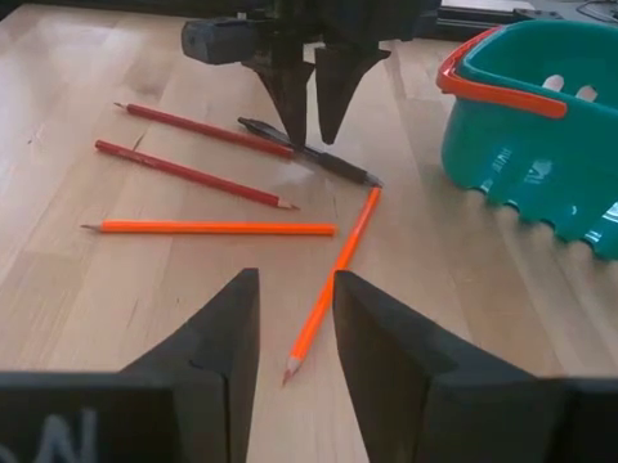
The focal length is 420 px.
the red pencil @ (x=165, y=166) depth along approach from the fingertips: 23.2 centimetres
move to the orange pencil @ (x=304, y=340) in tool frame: Right 1.6 centimetres, down 8.4 centimetres, forward 10.2 centimetres
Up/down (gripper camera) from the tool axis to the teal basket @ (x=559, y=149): Up
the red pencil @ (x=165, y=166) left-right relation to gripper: Left
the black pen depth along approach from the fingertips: 23.7 centimetres
